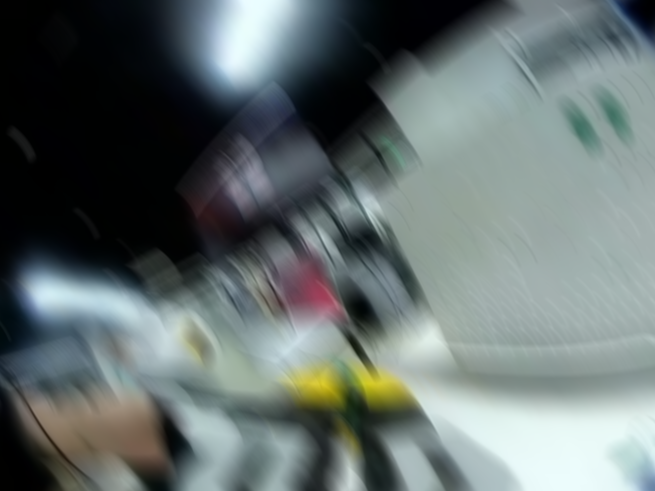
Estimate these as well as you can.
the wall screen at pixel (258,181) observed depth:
67.0 cm
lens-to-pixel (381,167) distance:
405.8 cm
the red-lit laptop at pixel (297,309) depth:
83.8 cm
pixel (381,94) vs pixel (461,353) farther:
pixel (381,94)
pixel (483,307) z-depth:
30.5 cm
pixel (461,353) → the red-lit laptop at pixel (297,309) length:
59.3 cm
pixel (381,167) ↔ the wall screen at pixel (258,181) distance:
378.8 cm
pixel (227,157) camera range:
71.0 cm
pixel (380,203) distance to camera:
40.2 cm
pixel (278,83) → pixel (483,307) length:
255.3 cm
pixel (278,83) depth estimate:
198.6 cm
